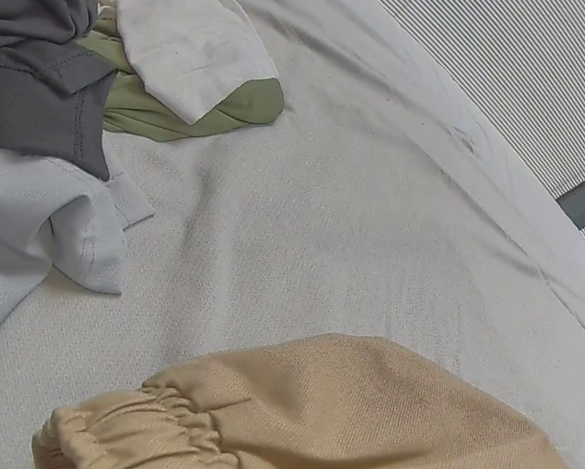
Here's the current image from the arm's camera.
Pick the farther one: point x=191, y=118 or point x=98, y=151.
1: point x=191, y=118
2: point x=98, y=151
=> 1
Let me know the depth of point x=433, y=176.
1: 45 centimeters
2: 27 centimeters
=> 1
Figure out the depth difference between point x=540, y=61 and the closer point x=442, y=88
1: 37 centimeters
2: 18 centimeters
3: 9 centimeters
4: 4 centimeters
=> 2
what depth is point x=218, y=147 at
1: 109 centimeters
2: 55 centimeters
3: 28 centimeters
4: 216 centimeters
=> 3
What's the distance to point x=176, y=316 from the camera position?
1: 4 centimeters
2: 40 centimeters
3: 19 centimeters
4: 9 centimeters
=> 3
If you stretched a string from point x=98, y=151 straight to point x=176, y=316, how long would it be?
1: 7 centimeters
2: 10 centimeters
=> 2
